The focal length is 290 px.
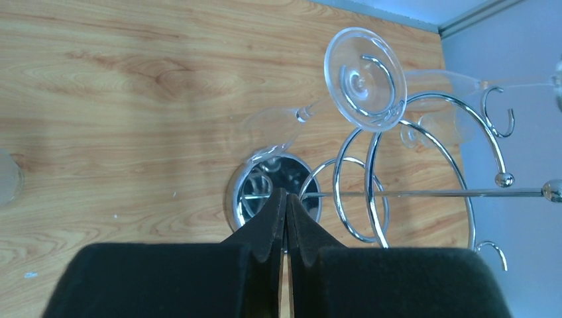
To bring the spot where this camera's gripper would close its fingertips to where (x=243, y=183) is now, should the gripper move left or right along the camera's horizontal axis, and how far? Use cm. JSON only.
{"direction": "left", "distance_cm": 5.4}

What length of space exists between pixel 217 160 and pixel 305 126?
156 mm

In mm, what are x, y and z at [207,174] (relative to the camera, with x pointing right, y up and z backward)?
(-100, -16, -363)

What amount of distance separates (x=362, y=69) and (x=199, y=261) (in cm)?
17.2

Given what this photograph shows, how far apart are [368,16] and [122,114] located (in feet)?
1.615

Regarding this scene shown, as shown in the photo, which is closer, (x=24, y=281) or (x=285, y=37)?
(x=24, y=281)

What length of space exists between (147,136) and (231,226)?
0.491 feet

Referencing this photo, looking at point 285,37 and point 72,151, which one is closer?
point 72,151

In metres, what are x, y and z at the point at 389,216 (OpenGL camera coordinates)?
(0.194, -0.102, -0.537)

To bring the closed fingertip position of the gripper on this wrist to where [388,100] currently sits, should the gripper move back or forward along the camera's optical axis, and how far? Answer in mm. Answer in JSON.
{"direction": "forward", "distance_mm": 35}

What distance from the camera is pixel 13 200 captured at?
26.3cm

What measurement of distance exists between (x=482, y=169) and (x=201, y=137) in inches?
27.86

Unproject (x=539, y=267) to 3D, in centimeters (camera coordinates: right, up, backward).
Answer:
(58.2, -24.4, -65.0)

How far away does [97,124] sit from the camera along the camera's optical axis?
305 mm

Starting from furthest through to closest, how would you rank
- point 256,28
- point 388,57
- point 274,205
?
point 256,28
point 388,57
point 274,205

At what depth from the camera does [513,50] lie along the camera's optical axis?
646mm

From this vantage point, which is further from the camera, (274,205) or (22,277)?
(22,277)

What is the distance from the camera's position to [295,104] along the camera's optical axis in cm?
44.9

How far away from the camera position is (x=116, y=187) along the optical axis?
308mm

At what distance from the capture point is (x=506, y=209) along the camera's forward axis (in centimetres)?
69.0

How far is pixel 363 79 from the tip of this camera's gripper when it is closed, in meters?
0.091

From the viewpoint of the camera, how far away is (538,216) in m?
0.641

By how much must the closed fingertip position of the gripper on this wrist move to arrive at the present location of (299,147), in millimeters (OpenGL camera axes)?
(22, 41, -296)

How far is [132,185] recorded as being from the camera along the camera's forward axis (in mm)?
316

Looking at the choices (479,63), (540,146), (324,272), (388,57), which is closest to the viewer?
(324,272)

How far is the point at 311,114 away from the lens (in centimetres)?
44.9

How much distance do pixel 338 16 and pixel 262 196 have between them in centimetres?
36.5
